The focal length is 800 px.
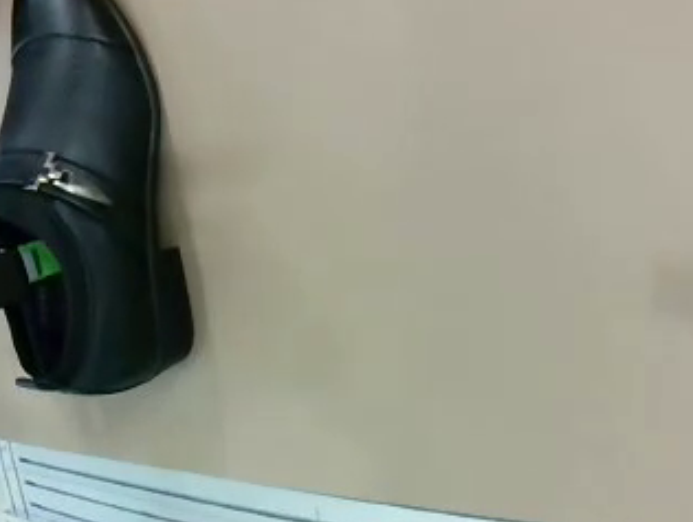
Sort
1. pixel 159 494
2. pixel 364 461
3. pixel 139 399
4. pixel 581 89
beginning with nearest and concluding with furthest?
pixel 581 89 < pixel 364 461 < pixel 139 399 < pixel 159 494

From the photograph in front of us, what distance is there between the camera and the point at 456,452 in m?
0.386

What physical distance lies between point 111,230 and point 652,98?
279 mm

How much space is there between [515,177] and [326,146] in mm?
100

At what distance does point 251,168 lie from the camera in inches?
16.72

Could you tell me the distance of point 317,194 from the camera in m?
0.403

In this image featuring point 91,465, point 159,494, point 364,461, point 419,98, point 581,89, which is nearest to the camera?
point 581,89

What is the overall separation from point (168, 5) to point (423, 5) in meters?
0.161

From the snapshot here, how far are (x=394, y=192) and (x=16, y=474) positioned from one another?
29.87 inches

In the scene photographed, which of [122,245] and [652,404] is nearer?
[652,404]

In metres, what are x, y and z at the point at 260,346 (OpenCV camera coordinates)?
(-0.048, 0.048, 0.446)

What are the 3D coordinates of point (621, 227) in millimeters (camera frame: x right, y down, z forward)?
(114, -15, 320)

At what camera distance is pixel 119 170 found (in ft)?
1.396

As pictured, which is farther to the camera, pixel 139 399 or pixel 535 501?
pixel 139 399

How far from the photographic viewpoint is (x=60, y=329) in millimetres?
440

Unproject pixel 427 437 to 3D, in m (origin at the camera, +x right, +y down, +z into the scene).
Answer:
(0.042, 0.087, 0.394)

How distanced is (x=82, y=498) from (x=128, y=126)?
0.565 meters

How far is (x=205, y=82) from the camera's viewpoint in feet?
1.413

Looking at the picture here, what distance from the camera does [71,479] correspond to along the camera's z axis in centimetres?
84.8

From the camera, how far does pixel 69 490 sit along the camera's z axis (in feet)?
2.806

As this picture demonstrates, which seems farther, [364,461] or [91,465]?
[91,465]

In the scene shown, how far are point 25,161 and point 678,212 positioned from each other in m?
0.327

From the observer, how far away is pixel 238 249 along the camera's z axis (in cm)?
44.1
